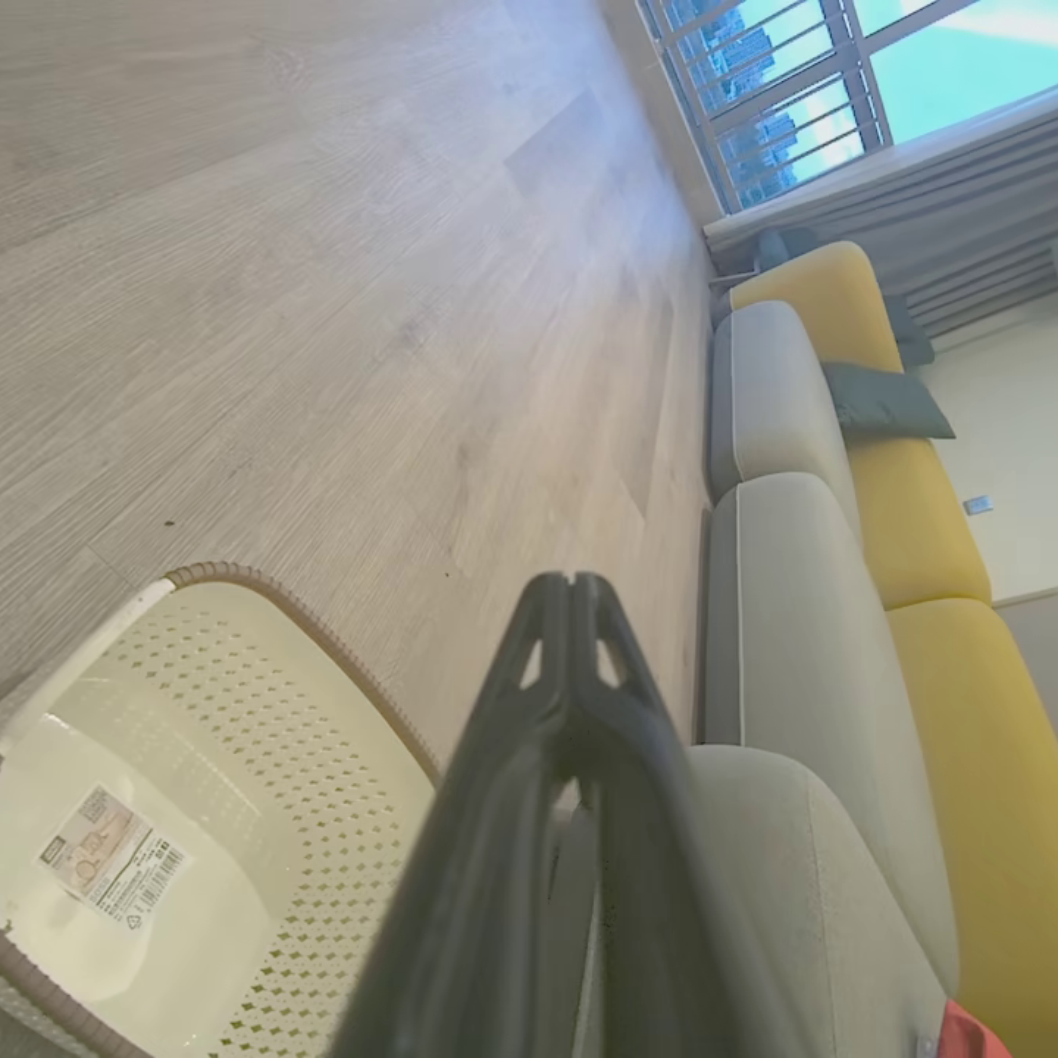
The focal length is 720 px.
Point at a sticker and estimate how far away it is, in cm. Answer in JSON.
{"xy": [113, 861], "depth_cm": 45.3}
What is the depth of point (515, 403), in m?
1.202
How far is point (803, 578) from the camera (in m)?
1.628
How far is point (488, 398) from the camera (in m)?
1.127
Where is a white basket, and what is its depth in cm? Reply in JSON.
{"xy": [153, 908], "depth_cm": 46.3}
